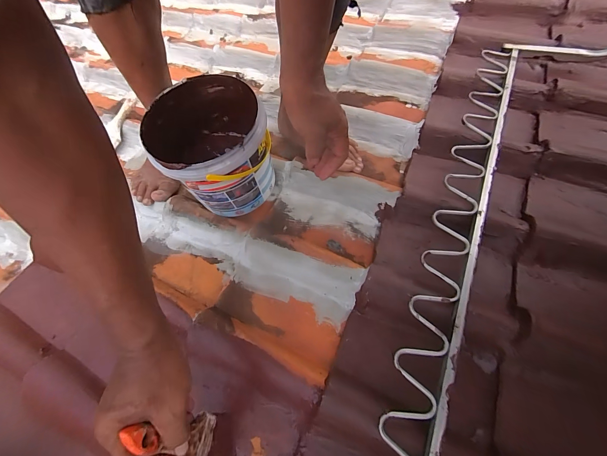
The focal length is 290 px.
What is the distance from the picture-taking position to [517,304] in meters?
0.45

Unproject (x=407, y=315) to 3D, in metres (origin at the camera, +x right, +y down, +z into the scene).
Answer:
(0.160, 0.134, 0.443)

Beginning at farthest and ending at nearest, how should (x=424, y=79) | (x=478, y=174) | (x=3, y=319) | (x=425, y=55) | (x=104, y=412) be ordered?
(x=425, y=55)
(x=424, y=79)
(x=3, y=319)
(x=478, y=174)
(x=104, y=412)

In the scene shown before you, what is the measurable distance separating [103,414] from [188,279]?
0.33m

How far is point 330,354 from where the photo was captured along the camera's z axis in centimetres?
46.2

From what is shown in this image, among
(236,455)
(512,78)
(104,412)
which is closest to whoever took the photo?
(104,412)

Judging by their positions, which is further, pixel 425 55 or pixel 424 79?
pixel 425 55

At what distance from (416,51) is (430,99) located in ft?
0.71

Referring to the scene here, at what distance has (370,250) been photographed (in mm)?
549

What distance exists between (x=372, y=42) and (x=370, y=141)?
1.291ft

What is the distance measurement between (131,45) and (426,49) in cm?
74.5

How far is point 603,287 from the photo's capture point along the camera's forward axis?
454 millimetres

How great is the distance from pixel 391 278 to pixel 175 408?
34.6 cm

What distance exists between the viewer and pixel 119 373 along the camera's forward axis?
28.1cm

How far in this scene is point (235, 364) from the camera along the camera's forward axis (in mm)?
472

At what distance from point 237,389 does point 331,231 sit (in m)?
0.32

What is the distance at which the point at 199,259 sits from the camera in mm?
597

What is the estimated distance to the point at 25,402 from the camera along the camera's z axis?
48.4 centimetres

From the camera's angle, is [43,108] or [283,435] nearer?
[43,108]

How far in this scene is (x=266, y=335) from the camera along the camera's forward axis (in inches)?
18.98

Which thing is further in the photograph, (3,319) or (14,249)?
(14,249)

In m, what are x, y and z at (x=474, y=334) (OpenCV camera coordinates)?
(0.254, 0.158, 0.428)

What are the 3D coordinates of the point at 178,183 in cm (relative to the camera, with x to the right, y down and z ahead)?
(-29.4, -10.4, 67.7)
